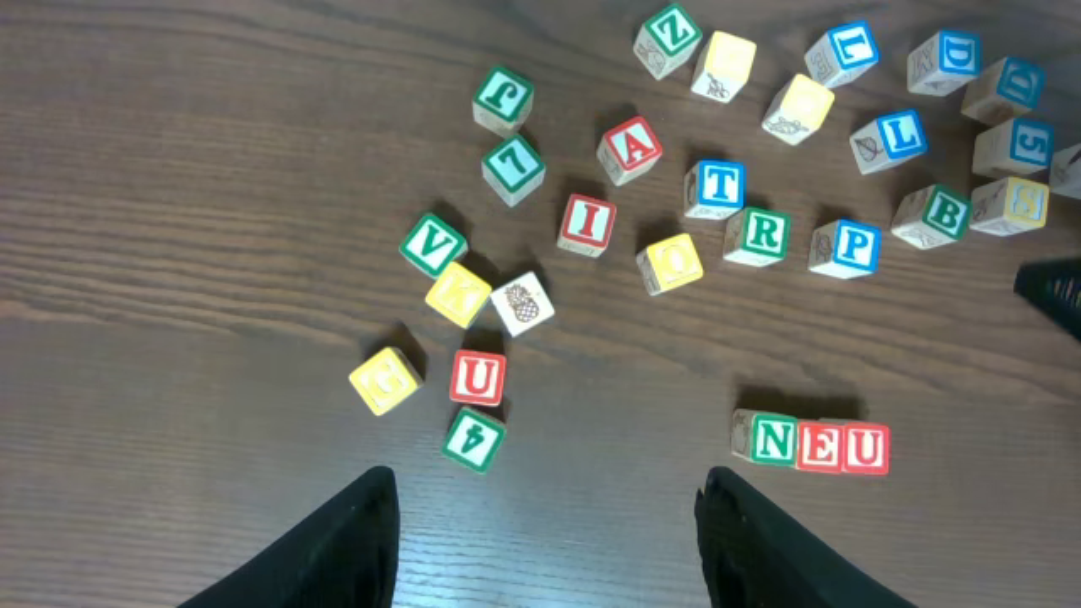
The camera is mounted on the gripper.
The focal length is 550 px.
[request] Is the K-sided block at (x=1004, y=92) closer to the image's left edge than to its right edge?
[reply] no
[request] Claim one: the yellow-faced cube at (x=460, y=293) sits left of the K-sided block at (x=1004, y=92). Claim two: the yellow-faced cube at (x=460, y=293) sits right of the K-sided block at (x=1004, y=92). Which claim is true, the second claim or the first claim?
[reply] the first claim
